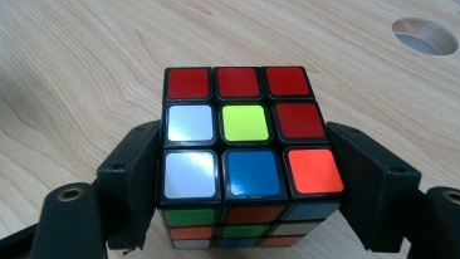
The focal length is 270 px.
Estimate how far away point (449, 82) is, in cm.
19.0
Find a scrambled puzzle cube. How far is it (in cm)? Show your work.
Pixel: (250, 186)
Edge pixels: (161, 158), (332, 154)
Apparent size = √((332 - 161)² + (158 - 154)²) = 171 px
True size ≈ 5.0 cm
Distance = focal length × true size / apparent size = 270 × 5.0 / 171 = 7.9 cm
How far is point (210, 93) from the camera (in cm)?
9.1
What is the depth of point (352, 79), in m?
0.186
